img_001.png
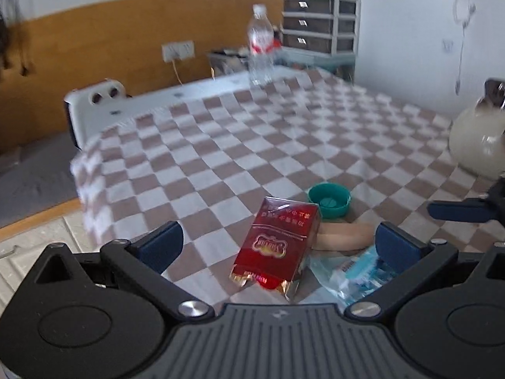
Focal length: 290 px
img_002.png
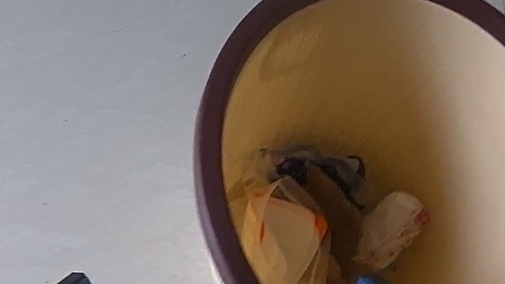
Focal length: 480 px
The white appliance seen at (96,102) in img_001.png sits 82.2 centimeters from the camera.
